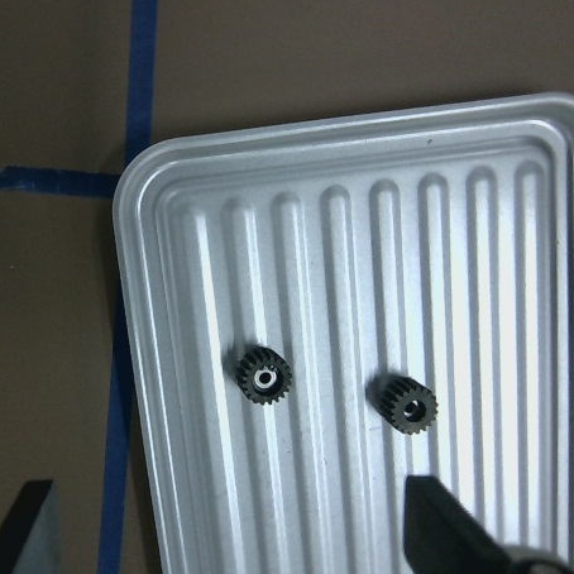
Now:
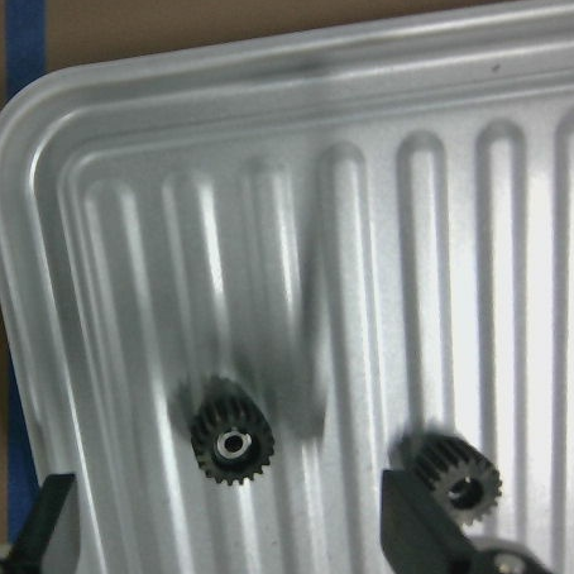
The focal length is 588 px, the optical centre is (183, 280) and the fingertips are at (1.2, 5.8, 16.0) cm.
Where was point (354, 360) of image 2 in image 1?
[342, 325]
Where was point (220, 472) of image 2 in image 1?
[257, 395]
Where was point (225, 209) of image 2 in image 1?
[261, 225]
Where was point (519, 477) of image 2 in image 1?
[451, 403]
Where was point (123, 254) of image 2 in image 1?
[195, 254]
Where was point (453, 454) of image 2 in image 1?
[406, 386]
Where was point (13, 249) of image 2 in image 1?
[128, 249]
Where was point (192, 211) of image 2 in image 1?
[241, 227]
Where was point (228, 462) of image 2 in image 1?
[261, 390]
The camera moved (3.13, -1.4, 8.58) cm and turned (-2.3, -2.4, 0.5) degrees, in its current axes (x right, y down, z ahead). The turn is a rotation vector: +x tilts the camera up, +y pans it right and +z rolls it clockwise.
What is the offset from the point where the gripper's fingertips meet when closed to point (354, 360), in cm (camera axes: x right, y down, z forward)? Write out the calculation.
In image 1: (342, 325)
Lens distortion: small
Corrected for the turn = (342, 325) rotated by (2.3, 2.4, -0.5) degrees = (369, 300)
Disparity in y = 300 - 360 = -60 px
Pixels from centre = 300 - 280 = 20 px
Depth = (focal length · move down - pixels from centre · move ahead) / disparity = (588 · (-1.4) - 20 · 8.58) / (-60) = (-823.2 - 171.6) / (-60) = -994.8 / (-60) = 16.6 cm
Right of the camera = (x - centre x) · depth / focal length = (354 - 183) · 16.6 / 588 = 4.8 cm
Down from the camera = (y - centre y) · depth / focal length = (360 - 280) · 16.6 / 588 = 2.3 cm
From the fingertips = (right, down, depth) - fingertips = (4.8, 2.3, 16.6) - (1.2, 5.8, 16.0) = (3.6, -3.5, 0.6) cm
Between the fingers? no
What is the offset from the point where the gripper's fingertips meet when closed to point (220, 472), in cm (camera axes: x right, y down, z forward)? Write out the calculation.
In image 1: (257, 395)
Lens distortion: small
Corrected for the turn = (257, 395) rotated by (2.3, 2.4, -0.5) degrees = (282, 371)
Disparity in y = 371 - 472 = -101 px
Pixels from centre = 371 - 280 = 91 px
Depth = (focal length · move down - pixels from centre · move ahead) / disparity = (588 · (-1.4) - 91 · 8.58) / (-101) = (-823.2 - 780.78) / (-101) = -1603.98 / (-101) = 15.9 cm
Right of the camera = (x - centre x) · depth / focal length = (220 - 183) · 15.9 / 588 = 1.0 cm
Down from the camera = (y - centre y) · depth / focal length = (472 - 280) · 15.9 / 588 = 5.2 cm
From the fingertips = (right, down, depth) - fingertips = (1.0, 5.2, 15.9) - (1.2, 5.8, 16.0) = (-0.2, -0.6, -0.1) cm
Between the fingers? yes
